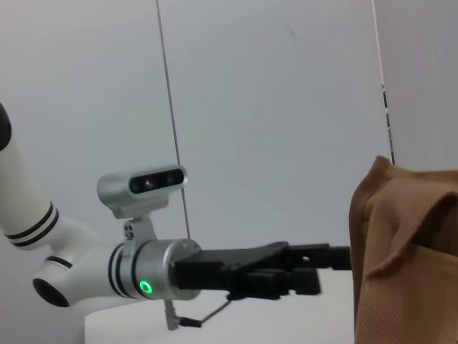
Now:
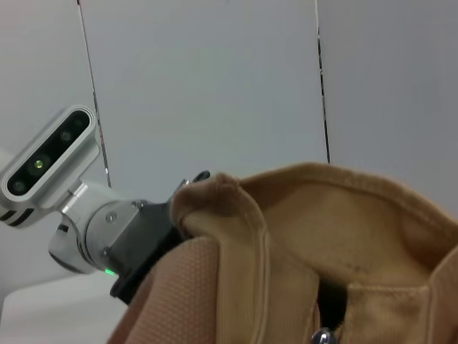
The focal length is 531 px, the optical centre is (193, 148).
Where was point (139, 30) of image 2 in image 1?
[217, 67]
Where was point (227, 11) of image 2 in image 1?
[297, 52]
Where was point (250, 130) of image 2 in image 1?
[320, 163]
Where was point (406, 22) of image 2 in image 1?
out of view
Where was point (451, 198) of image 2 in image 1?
out of view
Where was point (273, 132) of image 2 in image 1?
[344, 166]
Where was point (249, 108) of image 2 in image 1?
[319, 142]
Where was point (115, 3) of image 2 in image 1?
[196, 43]
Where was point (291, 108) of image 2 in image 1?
[360, 143]
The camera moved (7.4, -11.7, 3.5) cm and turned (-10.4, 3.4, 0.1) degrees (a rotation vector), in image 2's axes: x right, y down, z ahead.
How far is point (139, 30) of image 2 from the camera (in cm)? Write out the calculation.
Match in image 1: (217, 67)
Lens distortion: small
With the camera's turn undone = (217, 67) rotated by (10.4, -3.4, -0.1) degrees = (186, -36)
Disparity in y = -36 − 30 = -66 px
Pixels from centre = -36 − 148 = -184 px
Depth = (focal length × move down − pixels from centre × move ahead) / disparity = (531 × (-11.7) − (-184) × 3.5) / (-66) = (-6212.7 − (-644)) / (-66) = -5568.7 / (-66) = 84.4 cm
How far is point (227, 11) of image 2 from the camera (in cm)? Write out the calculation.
Match in image 1: (297, 52)
Lens distortion: small
With the camera's turn undone = (297, 52) rotated by (10.4, -3.4, -0.1) degrees = (269, -51)
Disparity in y = -51 − 11 = -62 px
Pixels from centre = -51 − 148 = -199 px
Depth = (focal length × move down − pixels from centre × move ahead) / disparity = (531 × (-11.7) − (-199) × 3.5) / (-62) = (-6212.7 − (-696.5)) / (-62) = -5516.2 / (-62) = 89.0 cm
